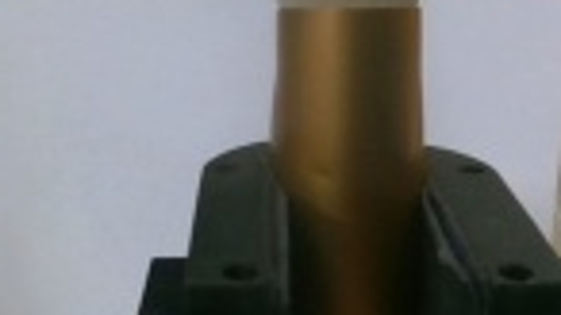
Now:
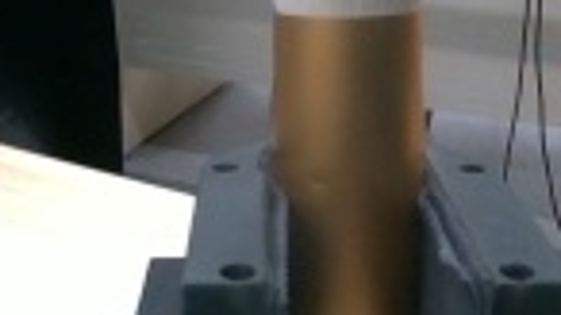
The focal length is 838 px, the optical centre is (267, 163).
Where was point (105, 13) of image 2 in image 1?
out of view
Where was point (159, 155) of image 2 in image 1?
out of view
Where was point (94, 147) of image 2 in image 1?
out of view
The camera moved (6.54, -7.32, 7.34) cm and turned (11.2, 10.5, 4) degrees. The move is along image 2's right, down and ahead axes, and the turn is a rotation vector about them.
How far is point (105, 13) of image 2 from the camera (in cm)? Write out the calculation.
Match in image 1: out of view, so can't triangulate
Estimated depth ≈ 134.3 cm
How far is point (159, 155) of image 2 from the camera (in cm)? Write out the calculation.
Match in image 1: out of view, so can't triangulate
Estimated depth ≈ 193.4 cm
